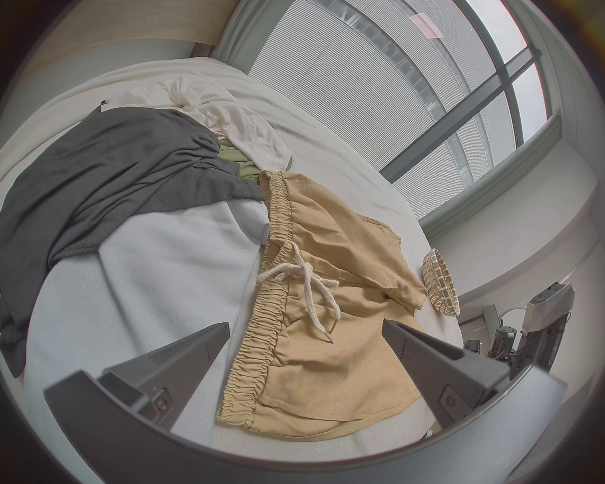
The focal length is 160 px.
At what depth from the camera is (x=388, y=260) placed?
0.316 m

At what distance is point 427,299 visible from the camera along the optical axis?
1.455ft

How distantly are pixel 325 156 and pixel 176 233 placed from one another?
499 mm

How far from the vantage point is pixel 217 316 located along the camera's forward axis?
122mm

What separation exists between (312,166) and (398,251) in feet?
1.141

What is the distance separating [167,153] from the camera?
0.404ft

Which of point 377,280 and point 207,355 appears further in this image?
point 377,280

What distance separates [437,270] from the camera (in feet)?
1.451

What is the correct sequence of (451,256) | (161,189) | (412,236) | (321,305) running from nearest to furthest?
(161,189), (321,305), (412,236), (451,256)

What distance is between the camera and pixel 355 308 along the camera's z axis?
0.702 feet

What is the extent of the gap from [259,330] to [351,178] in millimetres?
541

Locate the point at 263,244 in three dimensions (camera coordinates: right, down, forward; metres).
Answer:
(-0.046, 0.003, 0.194)

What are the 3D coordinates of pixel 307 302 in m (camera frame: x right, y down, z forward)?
(0.005, 0.060, 0.159)

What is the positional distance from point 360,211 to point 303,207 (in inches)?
10.42

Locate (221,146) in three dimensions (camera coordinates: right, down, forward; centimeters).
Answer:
(-12.5, -14.9, 21.7)

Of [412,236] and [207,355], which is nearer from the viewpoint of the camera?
[207,355]

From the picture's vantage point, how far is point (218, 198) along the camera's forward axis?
0.157 metres

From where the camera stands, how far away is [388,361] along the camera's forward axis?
219 millimetres

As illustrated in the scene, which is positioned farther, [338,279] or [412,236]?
[412,236]

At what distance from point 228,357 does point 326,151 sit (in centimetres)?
60.8

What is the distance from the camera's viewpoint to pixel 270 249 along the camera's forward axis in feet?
0.629

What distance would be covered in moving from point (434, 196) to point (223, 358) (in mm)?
1943

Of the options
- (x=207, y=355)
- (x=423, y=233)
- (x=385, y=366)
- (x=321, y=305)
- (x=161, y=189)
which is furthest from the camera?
(x=423, y=233)
